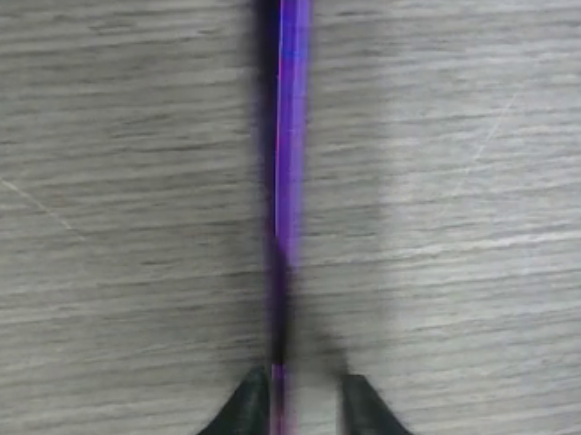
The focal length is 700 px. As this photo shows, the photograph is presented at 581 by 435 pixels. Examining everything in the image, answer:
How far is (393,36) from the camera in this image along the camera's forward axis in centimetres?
12.5

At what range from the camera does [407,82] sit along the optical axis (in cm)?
12.9

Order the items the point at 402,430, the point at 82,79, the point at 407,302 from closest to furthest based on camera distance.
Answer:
the point at 402,430
the point at 82,79
the point at 407,302

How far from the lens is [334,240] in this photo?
13.8cm

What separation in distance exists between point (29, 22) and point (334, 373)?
89mm

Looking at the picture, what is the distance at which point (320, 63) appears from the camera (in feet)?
0.413

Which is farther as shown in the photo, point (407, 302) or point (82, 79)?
point (407, 302)

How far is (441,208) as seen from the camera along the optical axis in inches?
5.45

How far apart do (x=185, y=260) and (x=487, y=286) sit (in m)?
0.063

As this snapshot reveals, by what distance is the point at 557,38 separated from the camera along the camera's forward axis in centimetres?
12.8

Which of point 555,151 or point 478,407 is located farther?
point 478,407

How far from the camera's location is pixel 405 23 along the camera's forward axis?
0.125 metres

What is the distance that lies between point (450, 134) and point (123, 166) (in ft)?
0.199

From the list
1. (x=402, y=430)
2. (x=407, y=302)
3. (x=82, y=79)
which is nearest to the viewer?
(x=402, y=430)

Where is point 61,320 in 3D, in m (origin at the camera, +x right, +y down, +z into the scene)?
(-0.045, 0.021, 0.139)

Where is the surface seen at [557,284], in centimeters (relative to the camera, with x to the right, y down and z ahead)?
(5.8, 1.5, 14.8)

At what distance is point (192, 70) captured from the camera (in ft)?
0.407

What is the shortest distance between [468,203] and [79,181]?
0.243ft

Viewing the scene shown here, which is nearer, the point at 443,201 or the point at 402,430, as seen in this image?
the point at 402,430

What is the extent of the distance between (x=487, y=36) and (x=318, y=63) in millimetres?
31

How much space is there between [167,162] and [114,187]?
0.011 metres

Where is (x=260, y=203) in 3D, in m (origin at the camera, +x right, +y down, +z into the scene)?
(-0.006, -0.002, 0.134)

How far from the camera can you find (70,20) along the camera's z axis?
119mm
